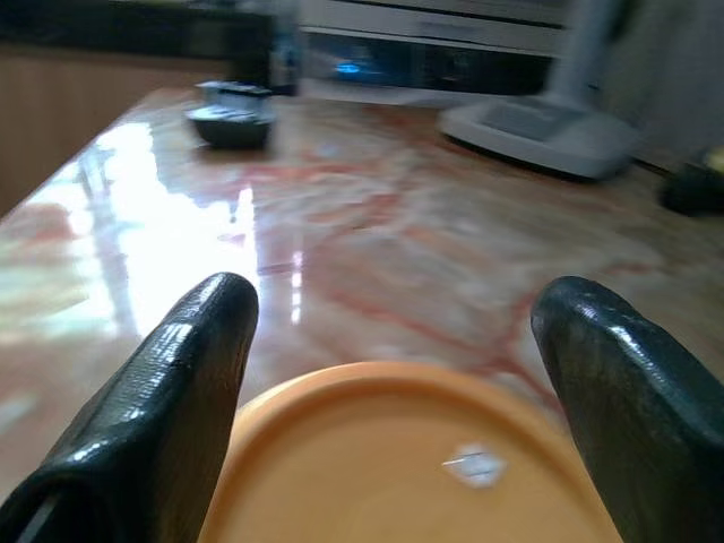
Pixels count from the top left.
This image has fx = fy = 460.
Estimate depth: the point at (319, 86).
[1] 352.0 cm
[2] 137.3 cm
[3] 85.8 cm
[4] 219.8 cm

3

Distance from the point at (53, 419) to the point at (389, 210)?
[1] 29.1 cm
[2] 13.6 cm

1

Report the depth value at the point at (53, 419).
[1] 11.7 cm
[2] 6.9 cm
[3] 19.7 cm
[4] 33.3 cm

3

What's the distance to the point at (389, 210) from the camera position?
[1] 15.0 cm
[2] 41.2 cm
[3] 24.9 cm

2

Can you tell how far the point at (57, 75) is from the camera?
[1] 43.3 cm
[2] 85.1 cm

2

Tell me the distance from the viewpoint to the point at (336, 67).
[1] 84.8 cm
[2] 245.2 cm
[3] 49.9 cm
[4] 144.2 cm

1

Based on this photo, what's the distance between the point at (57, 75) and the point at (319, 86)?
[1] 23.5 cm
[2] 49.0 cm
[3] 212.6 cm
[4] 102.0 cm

2

